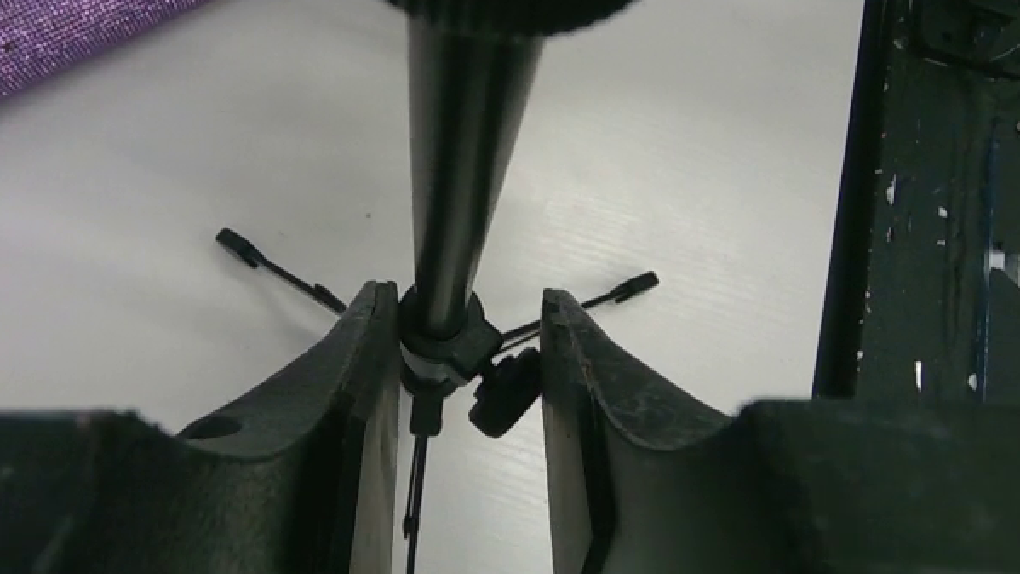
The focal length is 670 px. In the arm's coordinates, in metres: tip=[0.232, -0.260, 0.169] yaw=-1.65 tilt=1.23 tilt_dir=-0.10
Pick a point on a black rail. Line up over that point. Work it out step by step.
Black rail: pixel (945, 152)
Going straight down, the gripper lands at: (471, 305)
Gap right in the image ≈ 0.263 m
Gap up in the image ≈ 0.124 m
Image right, in the arm's axes = (cos(yaw), sin(yaw)) = (cos(-1.65), sin(-1.65)) = (-0.079, -0.997)
Image up, in the arm's axes = (-sin(yaw), cos(yaw)) = (0.997, -0.079)
Move = gap right × image right + gap up × image up = 0.263 × (-0.079, -0.997) + 0.124 × (0.997, -0.079) = (0.103, -0.272) m
Goal = tip + move = (0.232, -0.260) + (0.103, -0.272) = (0.335, -0.532) m
Length of the move = √(0.103² + (-0.272)²) = 0.291 m
Lined up before the move (within 0.02 m)? 0.291 ≥ 0.02, so no
